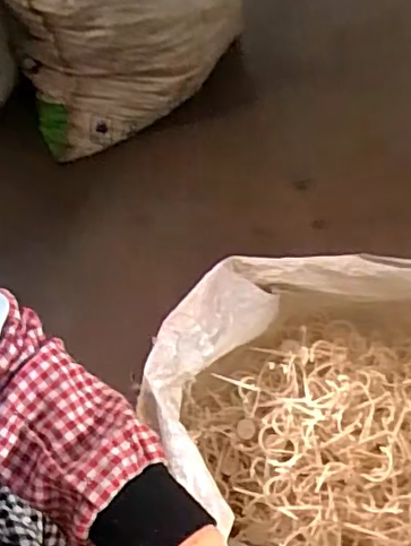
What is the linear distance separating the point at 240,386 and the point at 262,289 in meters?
0.174

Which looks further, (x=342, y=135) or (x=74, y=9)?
(x=342, y=135)

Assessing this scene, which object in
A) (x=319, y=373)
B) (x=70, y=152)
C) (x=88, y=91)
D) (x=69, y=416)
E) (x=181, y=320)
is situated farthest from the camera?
(x=70, y=152)

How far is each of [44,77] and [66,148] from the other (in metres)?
0.191

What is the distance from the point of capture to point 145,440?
14.94 inches

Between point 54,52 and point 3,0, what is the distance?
0.422 feet

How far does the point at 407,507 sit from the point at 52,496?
2.737ft

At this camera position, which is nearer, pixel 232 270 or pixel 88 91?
pixel 232 270

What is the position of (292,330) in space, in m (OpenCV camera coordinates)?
(0.161, 0.111, 1.238)

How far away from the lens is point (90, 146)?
1544 mm

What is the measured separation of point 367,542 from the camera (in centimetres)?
107.0

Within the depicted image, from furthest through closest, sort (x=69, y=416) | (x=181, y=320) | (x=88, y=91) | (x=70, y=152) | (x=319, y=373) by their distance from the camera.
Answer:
(x=70, y=152) → (x=88, y=91) → (x=319, y=373) → (x=181, y=320) → (x=69, y=416)

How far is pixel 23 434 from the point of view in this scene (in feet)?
1.232

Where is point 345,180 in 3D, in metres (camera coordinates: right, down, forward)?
(0.319, -0.205, 1.597)

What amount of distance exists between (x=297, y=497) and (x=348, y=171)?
81.5 cm

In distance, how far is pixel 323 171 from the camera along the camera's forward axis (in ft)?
5.195

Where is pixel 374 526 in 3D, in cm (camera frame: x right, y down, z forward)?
(27.6, 41.3, 104.6)

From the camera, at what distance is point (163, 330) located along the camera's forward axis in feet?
3.243

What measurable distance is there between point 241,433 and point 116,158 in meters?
0.679

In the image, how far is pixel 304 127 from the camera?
1.563 meters

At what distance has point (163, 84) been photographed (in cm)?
143.6

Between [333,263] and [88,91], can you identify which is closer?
[333,263]

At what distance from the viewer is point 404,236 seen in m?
1.627
